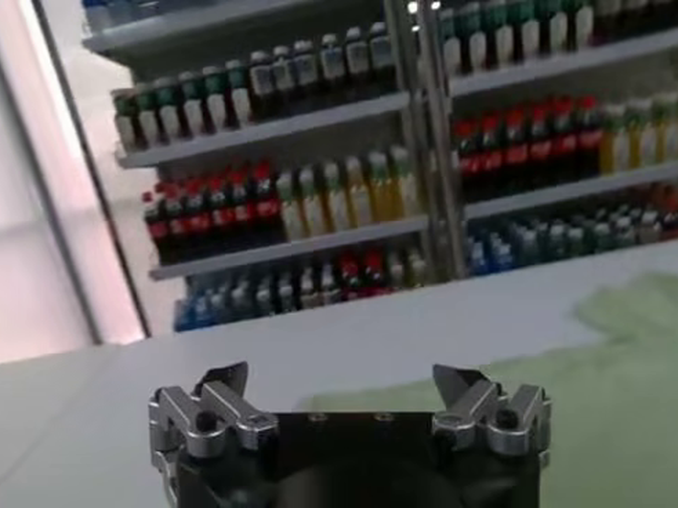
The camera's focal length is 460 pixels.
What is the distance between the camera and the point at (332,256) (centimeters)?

The point at (332,256) sits about 159cm away.

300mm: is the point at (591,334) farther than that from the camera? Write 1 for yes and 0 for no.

1

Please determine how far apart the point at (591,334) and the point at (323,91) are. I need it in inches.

Approximately 41in.

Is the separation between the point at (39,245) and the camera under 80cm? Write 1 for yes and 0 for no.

0

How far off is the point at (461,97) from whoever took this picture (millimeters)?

1558mm.

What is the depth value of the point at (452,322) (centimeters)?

Approximately 58cm.

